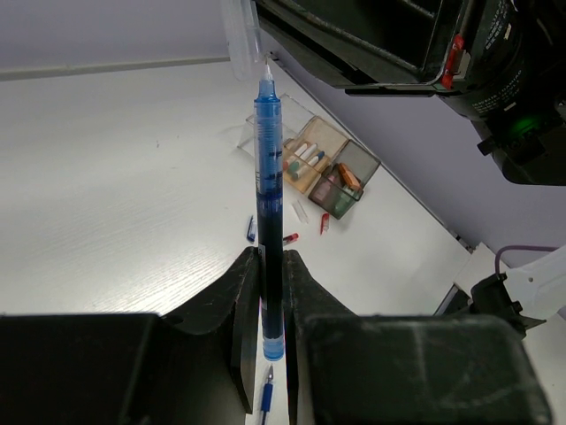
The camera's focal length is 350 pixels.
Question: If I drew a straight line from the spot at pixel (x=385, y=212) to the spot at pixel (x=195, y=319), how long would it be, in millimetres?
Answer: 672

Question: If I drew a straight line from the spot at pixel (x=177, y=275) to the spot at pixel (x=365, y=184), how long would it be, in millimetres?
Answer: 398

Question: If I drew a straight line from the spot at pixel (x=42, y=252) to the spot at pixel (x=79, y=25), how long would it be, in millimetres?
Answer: 408

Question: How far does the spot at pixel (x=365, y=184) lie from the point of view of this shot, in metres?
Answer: 0.672

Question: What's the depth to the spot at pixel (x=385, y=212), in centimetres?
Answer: 70.8

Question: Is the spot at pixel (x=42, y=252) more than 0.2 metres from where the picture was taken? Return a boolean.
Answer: True

